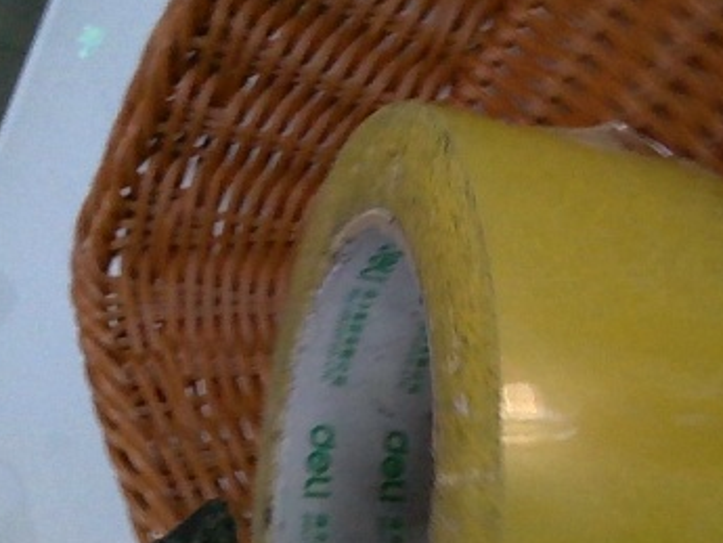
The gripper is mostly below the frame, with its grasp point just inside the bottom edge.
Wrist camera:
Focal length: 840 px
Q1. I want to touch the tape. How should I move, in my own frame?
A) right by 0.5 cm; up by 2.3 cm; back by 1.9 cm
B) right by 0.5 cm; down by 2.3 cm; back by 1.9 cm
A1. A

